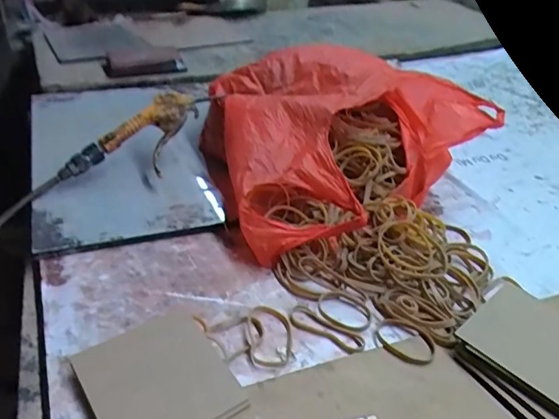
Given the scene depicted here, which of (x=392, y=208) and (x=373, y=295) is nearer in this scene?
(x=373, y=295)

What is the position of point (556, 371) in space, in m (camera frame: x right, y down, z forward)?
(0.230, 0.135, 0.429)

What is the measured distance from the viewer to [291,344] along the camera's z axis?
44.6 centimetres

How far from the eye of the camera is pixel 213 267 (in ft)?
1.72

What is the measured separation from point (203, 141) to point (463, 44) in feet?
2.31

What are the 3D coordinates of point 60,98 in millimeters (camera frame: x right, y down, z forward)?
(-360, -182, 787)

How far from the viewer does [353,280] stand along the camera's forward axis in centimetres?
51.4

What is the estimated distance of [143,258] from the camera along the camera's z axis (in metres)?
0.52

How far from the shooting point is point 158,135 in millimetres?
646

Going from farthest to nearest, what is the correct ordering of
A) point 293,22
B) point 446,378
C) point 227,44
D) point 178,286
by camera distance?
point 293,22 > point 227,44 > point 178,286 > point 446,378

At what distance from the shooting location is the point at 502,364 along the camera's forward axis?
437 millimetres

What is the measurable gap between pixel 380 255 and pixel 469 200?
213 millimetres

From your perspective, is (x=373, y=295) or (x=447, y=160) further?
(x=447, y=160)

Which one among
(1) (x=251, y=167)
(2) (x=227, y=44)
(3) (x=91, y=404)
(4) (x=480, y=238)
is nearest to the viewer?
(3) (x=91, y=404)

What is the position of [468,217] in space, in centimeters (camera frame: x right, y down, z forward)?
(23.6, 1.0, 63.8)

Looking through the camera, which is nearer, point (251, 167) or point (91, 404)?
point (91, 404)

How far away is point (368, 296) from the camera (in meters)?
0.51

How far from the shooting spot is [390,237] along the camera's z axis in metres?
0.54

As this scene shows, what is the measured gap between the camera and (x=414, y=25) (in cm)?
111.1

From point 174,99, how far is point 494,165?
47.5 centimetres

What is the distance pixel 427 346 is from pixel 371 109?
381mm

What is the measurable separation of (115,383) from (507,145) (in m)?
0.70

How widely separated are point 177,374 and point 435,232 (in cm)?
33.5
